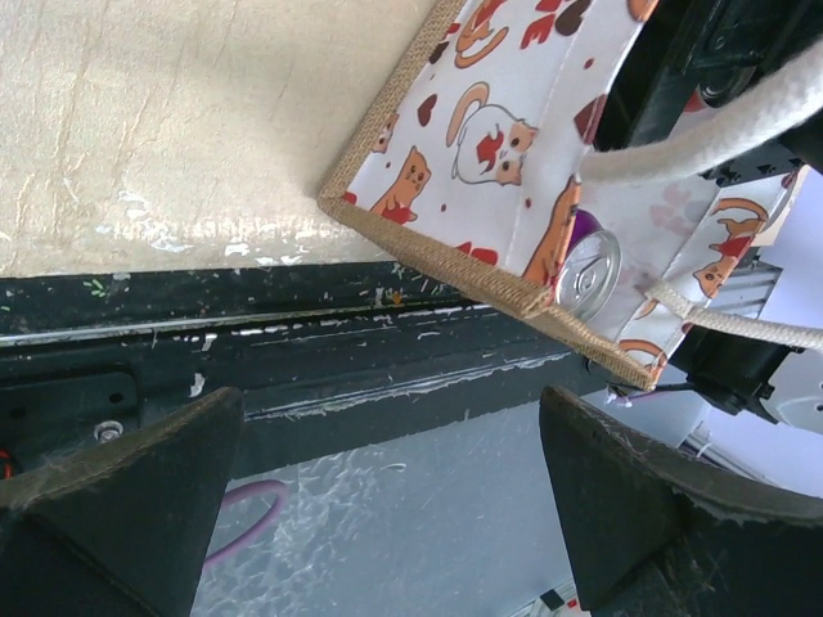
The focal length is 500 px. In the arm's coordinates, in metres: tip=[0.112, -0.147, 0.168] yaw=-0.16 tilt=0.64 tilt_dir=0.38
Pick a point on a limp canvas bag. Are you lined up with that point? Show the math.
Limp canvas bag: pixel (467, 172)
Spot straight below the gripper: (236, 233)
Gap right in the image ≈ 0.072 m
Gap up in the image ≈ 0.044 m
Image right, in the arm's axes = (cos(yaw), sin(yaw)) = (cos(-0.16), sin(-0.16)) = (0.987, -0.159)
Image up, in the arm's axes = (-sin(yaw), cos(yaw)) = (0.159, 0.987)
Move = gap right × image right + gap up × image up = 0.072 × (0.987, -0.159) + 0.044 × (0.159, 0.987) = (0.078, 0.032) m
Target = tip + move = (0.112, -0.147) + (0.078, 0.032) = (0.190, -0.115) m
Distance to move = √(0.078² + 0.032²) = 0.084 m
Lined up (within 0.02 m)? 0.084 ≥ 0.02, so no
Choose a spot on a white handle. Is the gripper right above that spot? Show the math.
White handle: pixel (752, 328)
Spot straight below the gripper: (236, 233)
Gap right in the image ≈ 0.188 m
Gap up in the image ≈ -0.026 m
Image right, in the arm's axes = (cos(yaw), sin(yaw)) = (cos(-0.16), sin(-0.16)) = (0.987, -0.159)
Image up, in the arm's axes = (-sin(yaw), cos(yaw)) = (0.159, 0.987)
Move = gap right × image right + gap up × image up = 0.188 × (0.987, -0.159) + (-0.026) × (0.159, 0.987) = (0.181, -0.056) m
Target = tip + move = (0.112, -0.147) + (0.181, -0.056) = (0.293, -0.203) m
Distance to move = √(0.181² + (-0.056)²) = 0.189 m
Lined up (within 0.02 m)? 0.189 ≥ 0.02, so no
